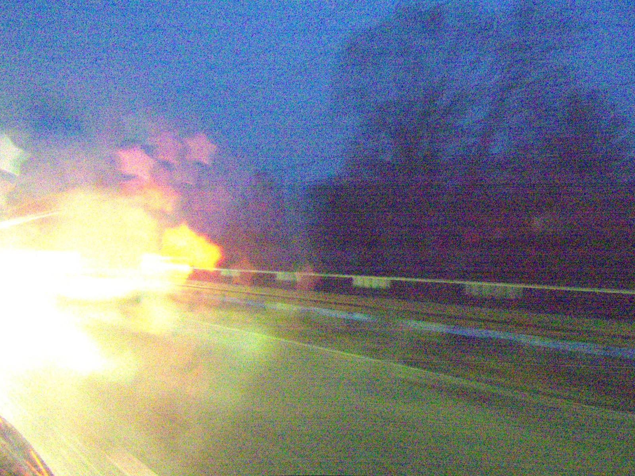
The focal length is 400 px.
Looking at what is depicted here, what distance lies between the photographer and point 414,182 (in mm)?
33784

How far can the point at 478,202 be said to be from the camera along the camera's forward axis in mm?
28042

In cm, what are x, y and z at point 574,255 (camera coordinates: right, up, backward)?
(1476, -96, -2265)

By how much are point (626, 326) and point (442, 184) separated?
18182 millimetres

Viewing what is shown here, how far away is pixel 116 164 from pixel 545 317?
21.9 m

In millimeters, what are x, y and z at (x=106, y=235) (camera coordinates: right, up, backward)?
(-2828, 27, -5326)

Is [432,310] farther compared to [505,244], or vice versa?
[505,244]

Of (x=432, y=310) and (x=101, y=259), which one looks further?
(x=432, y=310)

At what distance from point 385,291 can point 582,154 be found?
1845cm

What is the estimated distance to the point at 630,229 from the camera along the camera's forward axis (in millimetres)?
19824

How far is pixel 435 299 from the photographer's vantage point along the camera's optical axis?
84.7ft

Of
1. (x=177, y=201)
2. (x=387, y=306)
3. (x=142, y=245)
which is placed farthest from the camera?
(x=387, y=306)

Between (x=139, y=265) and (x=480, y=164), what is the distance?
3197 centimetres

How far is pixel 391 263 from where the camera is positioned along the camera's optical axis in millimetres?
39748

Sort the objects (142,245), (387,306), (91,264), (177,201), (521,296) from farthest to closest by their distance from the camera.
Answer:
1. (387,306)
2. (521,296)
3. (177,201)
4. (142,245)
5. (91,264)

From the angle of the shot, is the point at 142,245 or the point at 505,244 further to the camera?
the point at 505,244

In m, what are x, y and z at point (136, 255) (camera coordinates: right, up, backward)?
(-2.56, -0.24, -5.61)

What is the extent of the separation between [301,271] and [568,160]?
3022cm

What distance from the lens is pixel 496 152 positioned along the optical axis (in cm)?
3361

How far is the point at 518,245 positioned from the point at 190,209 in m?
27.4

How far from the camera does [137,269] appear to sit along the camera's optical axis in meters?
5.61

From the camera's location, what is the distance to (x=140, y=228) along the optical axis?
225 inches

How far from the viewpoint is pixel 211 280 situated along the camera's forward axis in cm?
659
